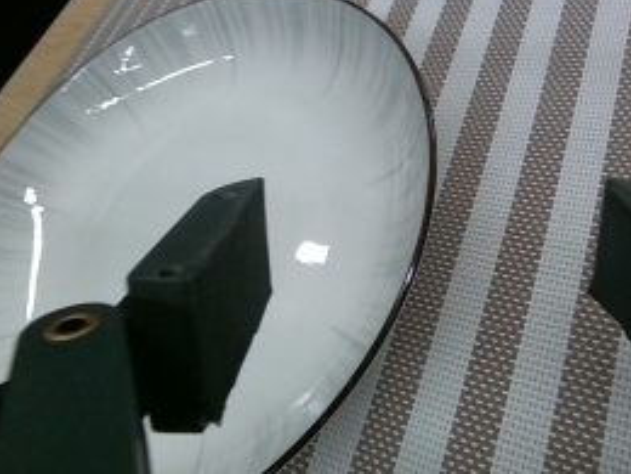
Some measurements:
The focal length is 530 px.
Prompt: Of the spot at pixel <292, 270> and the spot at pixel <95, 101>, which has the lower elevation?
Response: The spot at pixel <292, 270>.

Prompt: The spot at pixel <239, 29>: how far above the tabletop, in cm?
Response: Approximately 2.2 cm.

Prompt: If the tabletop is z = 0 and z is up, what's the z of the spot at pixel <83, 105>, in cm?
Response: Approximately 2.4 cm.

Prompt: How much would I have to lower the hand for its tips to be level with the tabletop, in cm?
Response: Approximately 4.3 cm.

